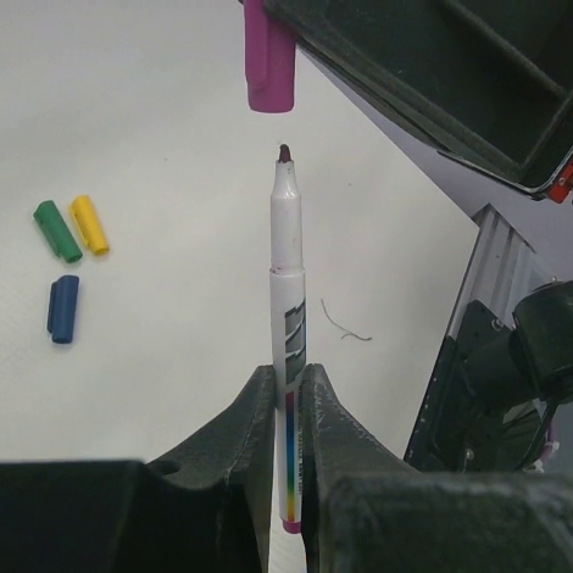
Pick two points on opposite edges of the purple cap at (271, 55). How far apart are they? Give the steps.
Physical span: about 1.1 cm
Edges: (246, 57), (294, 55)
Span in the image = sqrt((294 - 246)^2 + (57 - 55)^2) = 48 px
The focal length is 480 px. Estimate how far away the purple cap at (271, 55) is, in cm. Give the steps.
Distance from the camera = focal length * physical span / span in the image = 480 * 1.1 / 48 = 11.0 cm
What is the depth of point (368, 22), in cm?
10.4
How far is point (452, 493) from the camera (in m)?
0.035
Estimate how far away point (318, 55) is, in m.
0.109
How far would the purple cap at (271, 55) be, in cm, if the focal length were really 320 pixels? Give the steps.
Distance from the camera = focal length * physical span / span in the image = 320 * 1.1 / 48 = 7.3 cm
